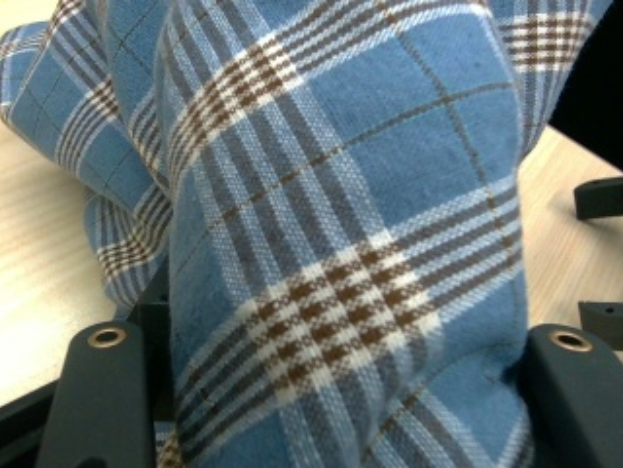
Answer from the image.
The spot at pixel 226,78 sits 64 millimetres from the camera.
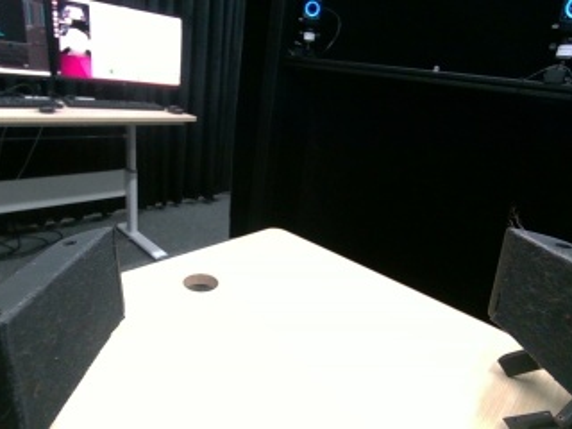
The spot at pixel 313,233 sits 1830 millimetres from the camera.
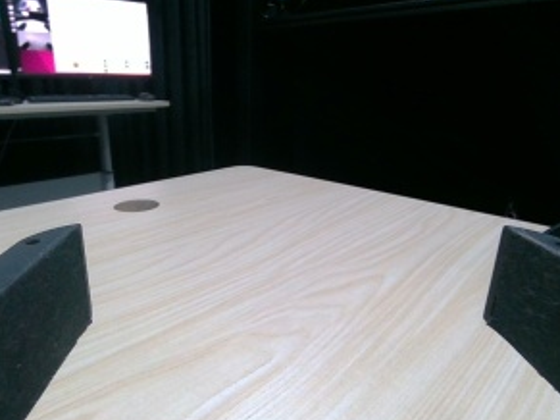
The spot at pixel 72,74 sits 1817 millimetres from the camera.
